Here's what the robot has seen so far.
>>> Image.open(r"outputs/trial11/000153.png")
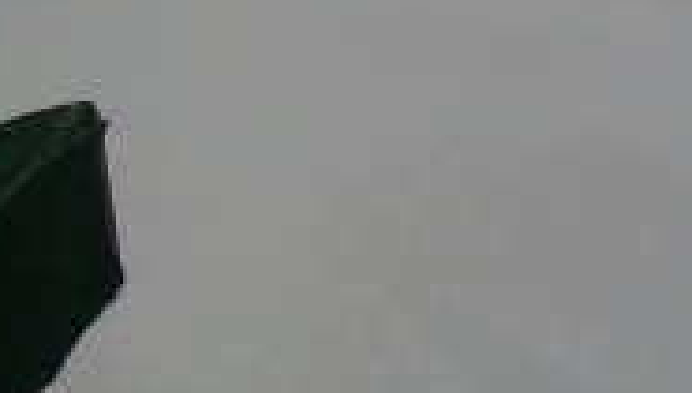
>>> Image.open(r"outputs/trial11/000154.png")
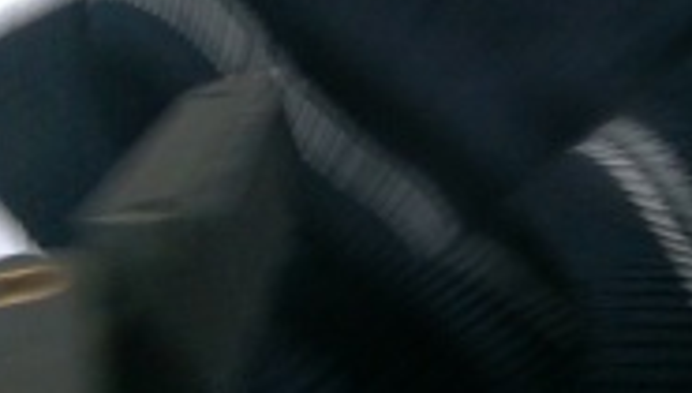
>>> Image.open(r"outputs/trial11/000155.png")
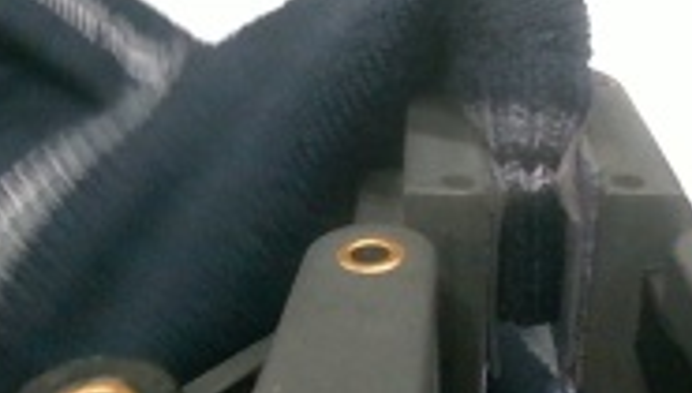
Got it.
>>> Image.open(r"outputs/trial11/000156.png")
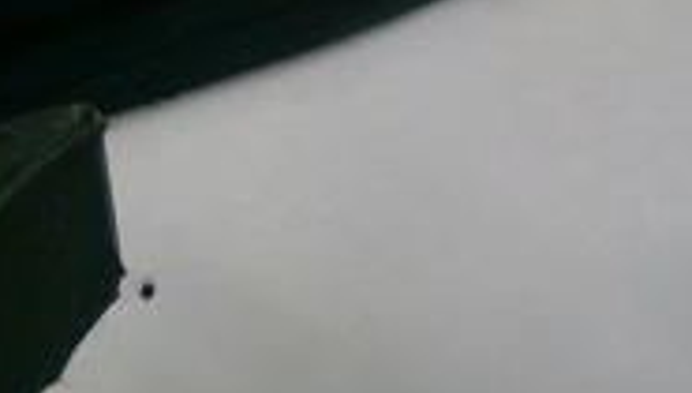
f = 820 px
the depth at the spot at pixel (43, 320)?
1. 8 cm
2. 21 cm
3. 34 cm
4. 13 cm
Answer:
1.
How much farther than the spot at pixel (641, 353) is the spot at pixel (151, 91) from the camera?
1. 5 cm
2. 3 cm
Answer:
1.
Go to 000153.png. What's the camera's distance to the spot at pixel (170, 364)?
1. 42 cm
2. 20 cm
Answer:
2.
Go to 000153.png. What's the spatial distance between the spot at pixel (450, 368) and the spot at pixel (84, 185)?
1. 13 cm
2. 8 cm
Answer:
1.
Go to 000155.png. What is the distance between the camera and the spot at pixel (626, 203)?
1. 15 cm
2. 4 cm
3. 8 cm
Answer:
3.
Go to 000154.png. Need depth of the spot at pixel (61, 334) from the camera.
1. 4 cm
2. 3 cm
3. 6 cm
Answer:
3.
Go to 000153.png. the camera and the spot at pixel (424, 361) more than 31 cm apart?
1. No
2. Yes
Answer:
1.
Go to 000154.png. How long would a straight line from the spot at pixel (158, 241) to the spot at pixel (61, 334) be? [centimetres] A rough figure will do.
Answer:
1 cm
